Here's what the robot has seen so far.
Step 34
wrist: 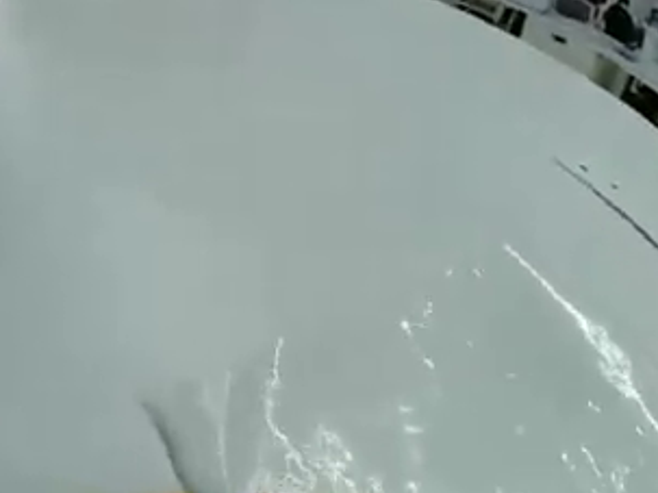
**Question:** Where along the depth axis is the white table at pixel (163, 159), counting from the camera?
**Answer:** Around 243 millimetres

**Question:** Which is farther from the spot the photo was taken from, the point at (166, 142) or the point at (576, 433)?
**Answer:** The point at (166, 142)

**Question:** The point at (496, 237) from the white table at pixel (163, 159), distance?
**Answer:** Around 197 millimetres

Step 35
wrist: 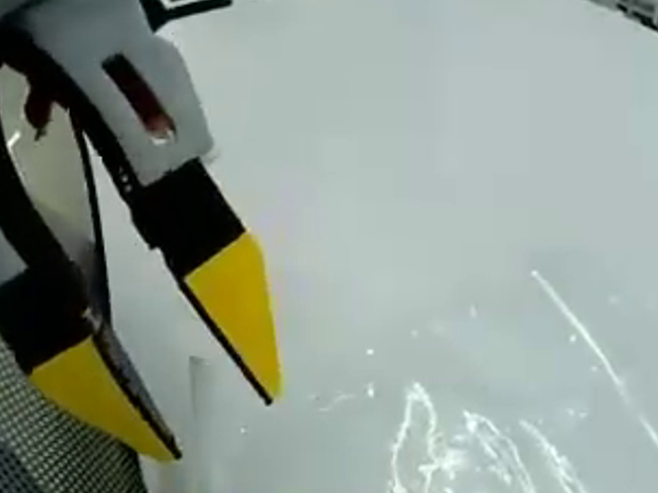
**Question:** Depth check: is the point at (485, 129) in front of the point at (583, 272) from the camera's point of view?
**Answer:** No

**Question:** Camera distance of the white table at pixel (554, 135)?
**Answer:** Around 353 millimetres

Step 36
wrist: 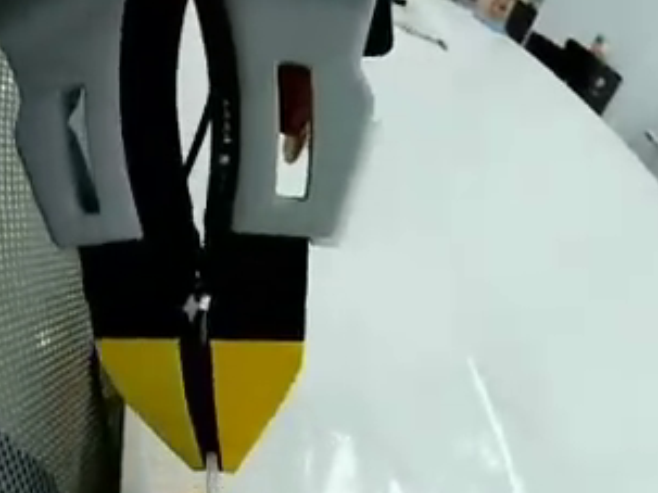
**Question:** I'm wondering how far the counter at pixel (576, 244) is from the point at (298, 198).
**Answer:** Around 442 millimetres

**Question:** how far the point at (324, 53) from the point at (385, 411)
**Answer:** Around 174 millimetres

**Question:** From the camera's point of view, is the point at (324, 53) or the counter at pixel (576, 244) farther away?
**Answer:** The counter at pixel (576, 244)

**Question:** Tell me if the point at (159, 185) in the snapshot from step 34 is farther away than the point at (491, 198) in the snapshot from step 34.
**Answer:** No

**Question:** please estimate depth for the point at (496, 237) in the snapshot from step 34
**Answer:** Around 260 millimetres

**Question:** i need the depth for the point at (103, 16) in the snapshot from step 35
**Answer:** Around 92 millimetres

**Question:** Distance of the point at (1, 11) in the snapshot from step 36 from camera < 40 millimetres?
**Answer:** No

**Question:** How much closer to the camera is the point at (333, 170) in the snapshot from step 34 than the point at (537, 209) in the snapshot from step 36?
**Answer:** 181 millimetres

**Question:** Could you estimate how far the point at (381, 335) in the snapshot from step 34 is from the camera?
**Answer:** Around 184 millimetres

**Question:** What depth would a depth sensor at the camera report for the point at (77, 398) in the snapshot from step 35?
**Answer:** Around 106 millimetres

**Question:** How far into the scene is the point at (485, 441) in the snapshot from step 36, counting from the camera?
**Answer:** Around 221 millimetres

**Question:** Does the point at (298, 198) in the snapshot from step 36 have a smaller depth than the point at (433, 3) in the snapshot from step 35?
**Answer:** Yes

